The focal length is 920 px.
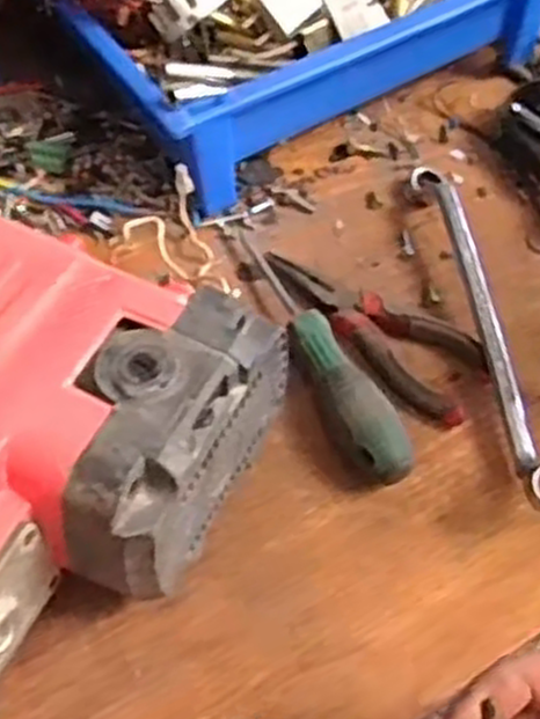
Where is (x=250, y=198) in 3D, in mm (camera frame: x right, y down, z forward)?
(-12, -106, 609)

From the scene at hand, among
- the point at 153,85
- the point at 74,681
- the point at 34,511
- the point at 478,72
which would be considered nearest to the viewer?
the point at 34,511

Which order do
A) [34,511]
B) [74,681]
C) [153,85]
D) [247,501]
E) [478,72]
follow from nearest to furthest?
[34,511] < [74,681] < [247,501] < [153,85] < [478,72]

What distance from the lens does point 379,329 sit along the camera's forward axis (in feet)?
1.758

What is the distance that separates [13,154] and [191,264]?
14.5 centimetres

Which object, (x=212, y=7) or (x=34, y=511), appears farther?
(x=212, y=7)

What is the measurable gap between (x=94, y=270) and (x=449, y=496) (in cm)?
21.6

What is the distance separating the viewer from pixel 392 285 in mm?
568

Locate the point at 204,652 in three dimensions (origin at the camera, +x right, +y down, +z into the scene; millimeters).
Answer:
(-30, 137, 434)

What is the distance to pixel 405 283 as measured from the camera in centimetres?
56.9

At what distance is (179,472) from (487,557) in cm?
18.3

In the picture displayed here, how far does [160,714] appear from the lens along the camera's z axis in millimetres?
416

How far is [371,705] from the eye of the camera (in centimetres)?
42.4

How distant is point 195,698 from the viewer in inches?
16.60

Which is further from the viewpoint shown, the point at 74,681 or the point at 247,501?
the point at 247,501

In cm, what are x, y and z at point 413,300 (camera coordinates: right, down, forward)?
(8.8, -3.6, 55.9)

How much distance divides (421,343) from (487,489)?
9.7 cm

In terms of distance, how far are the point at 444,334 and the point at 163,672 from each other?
0.242 m

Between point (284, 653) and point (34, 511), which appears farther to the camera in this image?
point (284, 653)

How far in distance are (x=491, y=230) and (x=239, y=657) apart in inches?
12.54

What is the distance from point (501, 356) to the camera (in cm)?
51.3

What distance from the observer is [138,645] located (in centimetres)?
43.5

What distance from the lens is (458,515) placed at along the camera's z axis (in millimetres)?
476
